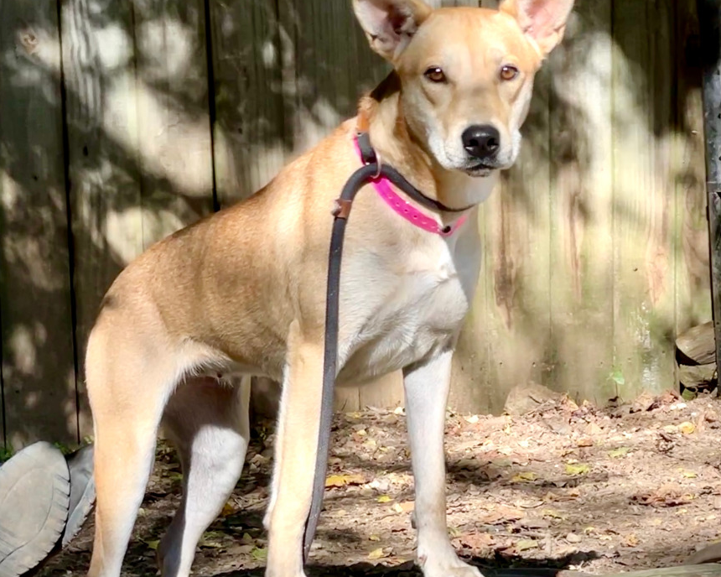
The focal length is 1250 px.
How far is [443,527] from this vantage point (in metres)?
4.09

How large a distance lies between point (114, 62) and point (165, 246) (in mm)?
1713

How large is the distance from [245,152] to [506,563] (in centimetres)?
242

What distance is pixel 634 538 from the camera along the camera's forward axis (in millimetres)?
4967

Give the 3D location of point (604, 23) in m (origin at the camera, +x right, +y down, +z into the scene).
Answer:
(1.24, -1.35, 6.28)

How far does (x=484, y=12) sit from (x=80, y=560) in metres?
2.89

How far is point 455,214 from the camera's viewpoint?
4007 millimetres

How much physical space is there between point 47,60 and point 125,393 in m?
2.32

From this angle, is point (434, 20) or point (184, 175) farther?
point (184, 175)

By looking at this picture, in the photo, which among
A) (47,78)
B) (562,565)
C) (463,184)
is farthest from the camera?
(47,78)

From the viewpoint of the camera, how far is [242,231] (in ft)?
14.2

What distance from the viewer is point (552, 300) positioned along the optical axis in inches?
254

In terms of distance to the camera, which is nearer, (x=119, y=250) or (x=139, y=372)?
(x=139, y=372)

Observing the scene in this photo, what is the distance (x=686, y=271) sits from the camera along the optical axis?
6503 millimetres

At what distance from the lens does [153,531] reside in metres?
5.57

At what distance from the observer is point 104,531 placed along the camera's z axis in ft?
13.7

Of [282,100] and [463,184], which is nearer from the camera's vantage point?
[463,184]

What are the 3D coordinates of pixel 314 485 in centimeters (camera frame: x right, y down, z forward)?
(-14, 60, 383)

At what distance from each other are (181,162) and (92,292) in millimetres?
762

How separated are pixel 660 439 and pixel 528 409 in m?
0.73

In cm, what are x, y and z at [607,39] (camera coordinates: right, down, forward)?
(125, -126, 630)

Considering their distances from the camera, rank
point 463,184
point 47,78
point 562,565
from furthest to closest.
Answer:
point 47,78 → point 562,565 → point 463,184

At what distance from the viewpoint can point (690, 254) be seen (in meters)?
6.49
